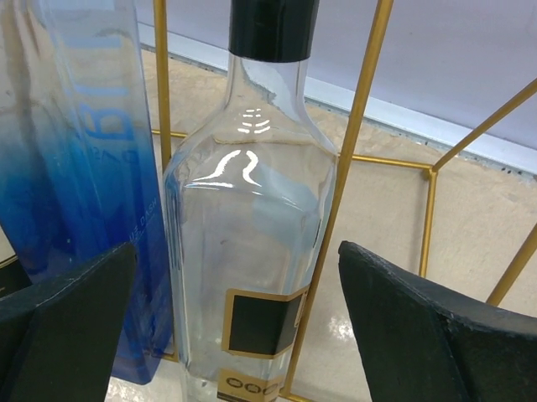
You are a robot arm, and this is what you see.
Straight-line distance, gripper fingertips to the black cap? roughly 9.1 cm
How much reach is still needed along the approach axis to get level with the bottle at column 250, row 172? roughly 1.8 cm
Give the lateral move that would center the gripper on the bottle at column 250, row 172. right by 0.6 cm
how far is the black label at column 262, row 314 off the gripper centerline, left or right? right by 1.2 cm
